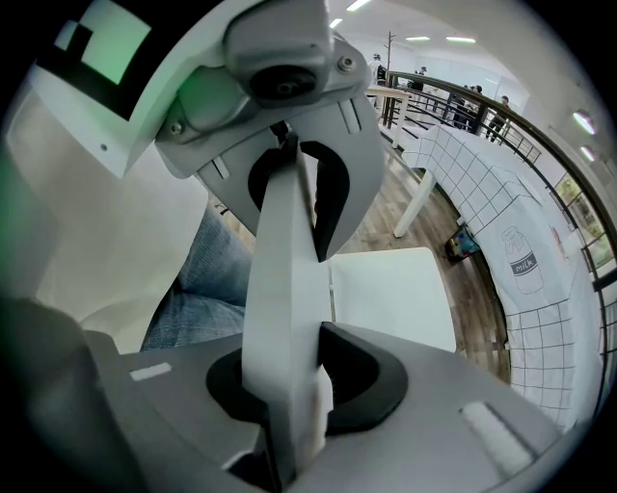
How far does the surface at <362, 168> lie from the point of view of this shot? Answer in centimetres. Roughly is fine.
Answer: 6 centimetres
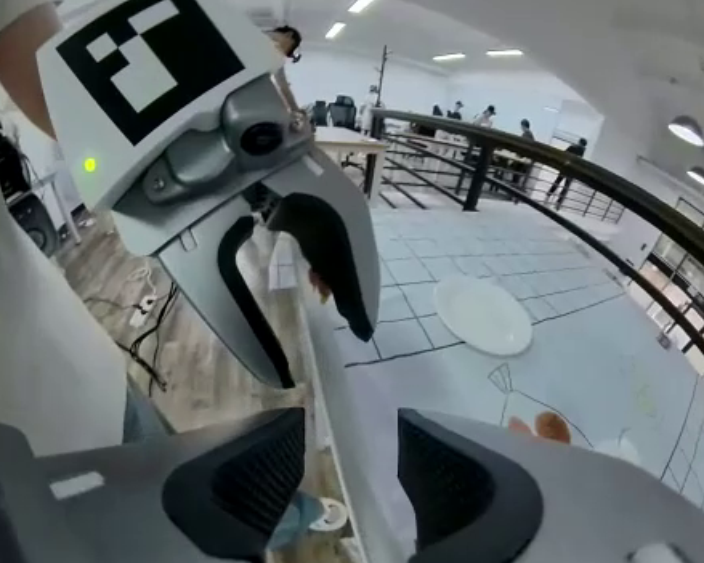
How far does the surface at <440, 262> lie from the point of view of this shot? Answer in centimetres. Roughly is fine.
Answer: 41 centimetres
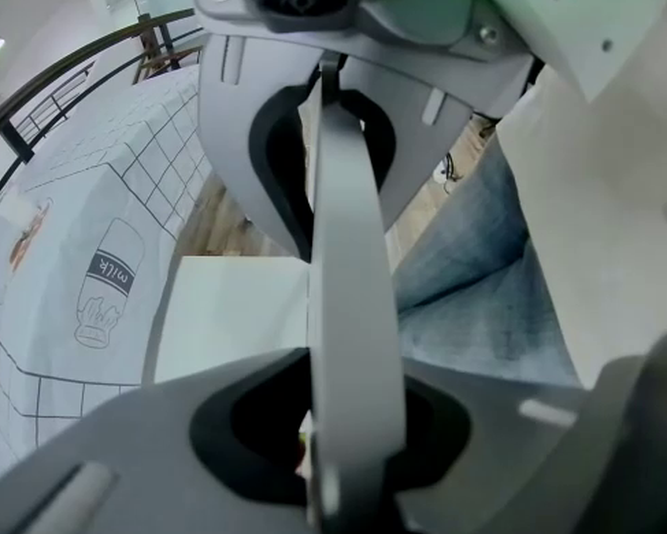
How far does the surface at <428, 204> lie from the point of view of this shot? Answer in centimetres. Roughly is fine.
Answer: 111 centimetres
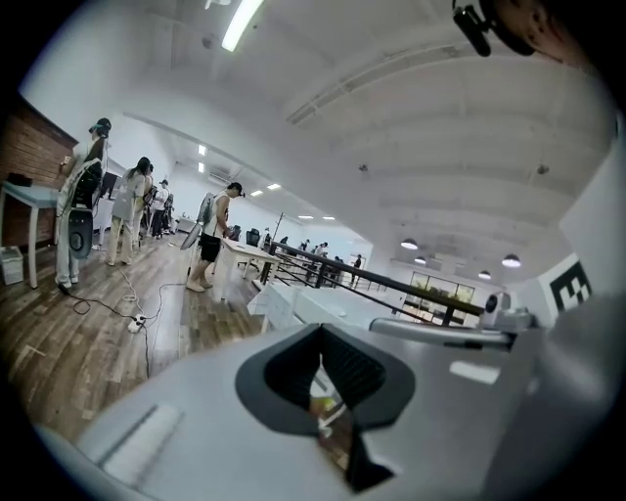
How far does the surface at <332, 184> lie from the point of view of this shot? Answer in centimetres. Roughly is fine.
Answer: 336 centimetres
